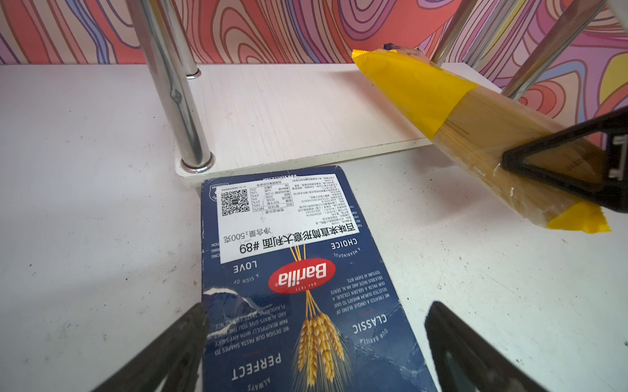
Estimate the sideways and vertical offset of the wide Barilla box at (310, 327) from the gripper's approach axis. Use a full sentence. To center the wide Barilla box at (310, 327) on the tool axis, the gripper moves 0.3 centimeters left and 5.3 centimeters down.
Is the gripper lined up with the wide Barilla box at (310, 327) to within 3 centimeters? No.
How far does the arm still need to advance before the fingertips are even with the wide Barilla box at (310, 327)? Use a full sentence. Ignoring sideways offset, the wide Barilla box at (310, 327) is ahead of the fingertips along the approach axis by 3.0 centimeters.
